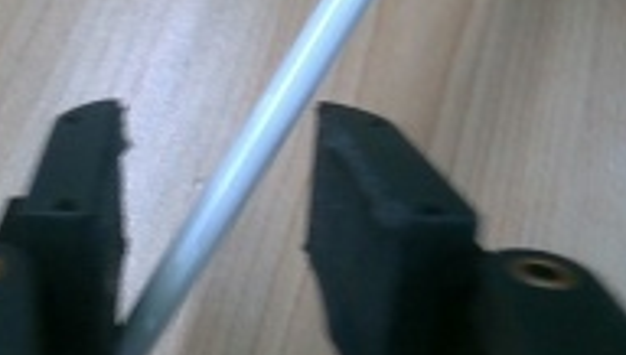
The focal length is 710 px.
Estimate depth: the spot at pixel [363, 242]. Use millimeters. around 88 mm
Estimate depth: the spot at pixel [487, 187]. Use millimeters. around 159 mm
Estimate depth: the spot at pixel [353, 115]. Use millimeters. around 105 mm
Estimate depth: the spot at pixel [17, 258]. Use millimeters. around 71 mm
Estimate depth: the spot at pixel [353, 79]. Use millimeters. around 166 mm
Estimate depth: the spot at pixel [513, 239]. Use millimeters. around 156 mm
